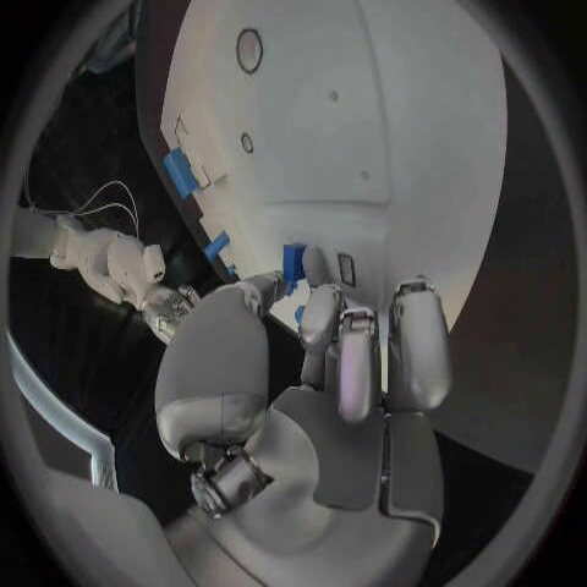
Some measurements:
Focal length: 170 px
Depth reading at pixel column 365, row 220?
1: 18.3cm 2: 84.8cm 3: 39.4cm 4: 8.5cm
4
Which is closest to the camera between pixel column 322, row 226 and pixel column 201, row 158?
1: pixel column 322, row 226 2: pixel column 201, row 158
1
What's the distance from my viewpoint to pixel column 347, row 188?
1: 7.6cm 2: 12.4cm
1
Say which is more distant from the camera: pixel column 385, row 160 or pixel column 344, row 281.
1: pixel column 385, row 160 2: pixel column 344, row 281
2
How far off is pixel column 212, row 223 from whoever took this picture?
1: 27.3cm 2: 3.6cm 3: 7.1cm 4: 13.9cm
1
